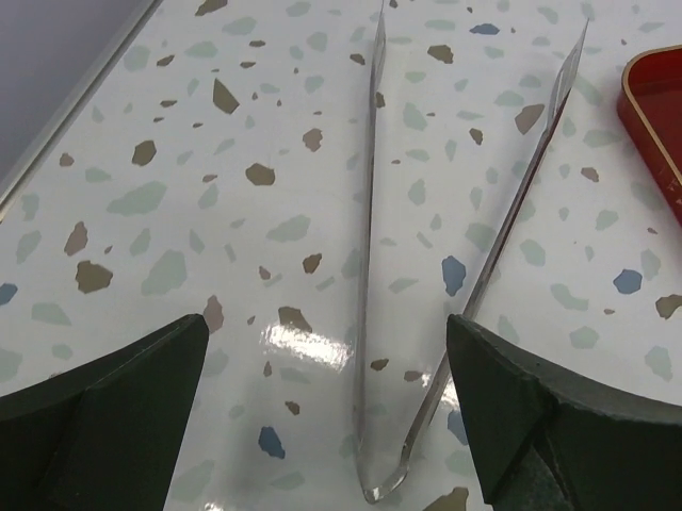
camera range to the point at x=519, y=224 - 22.4 centimeters
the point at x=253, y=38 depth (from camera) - 28.8 centimeters
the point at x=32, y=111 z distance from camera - 28.3 centimeters
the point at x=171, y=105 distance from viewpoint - 26.7 centimeters
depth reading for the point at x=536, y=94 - 25.9 centimeters
